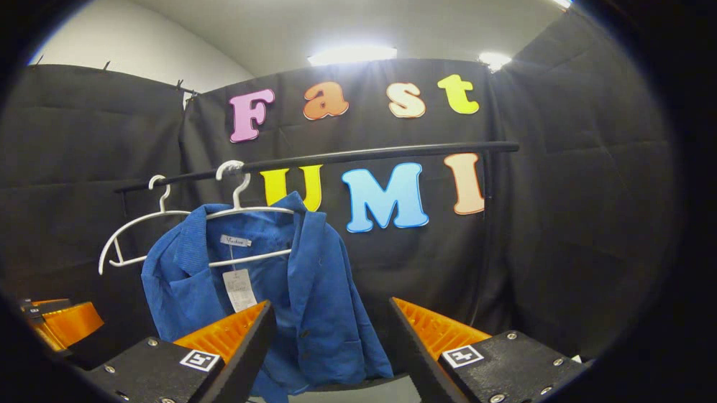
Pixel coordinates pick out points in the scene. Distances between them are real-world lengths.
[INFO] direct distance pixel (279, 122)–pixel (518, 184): 122 centimeters
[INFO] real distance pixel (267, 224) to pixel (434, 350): 41 centimeters
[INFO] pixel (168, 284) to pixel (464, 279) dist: 110 centimeters
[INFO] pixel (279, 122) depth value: 110 centimeters
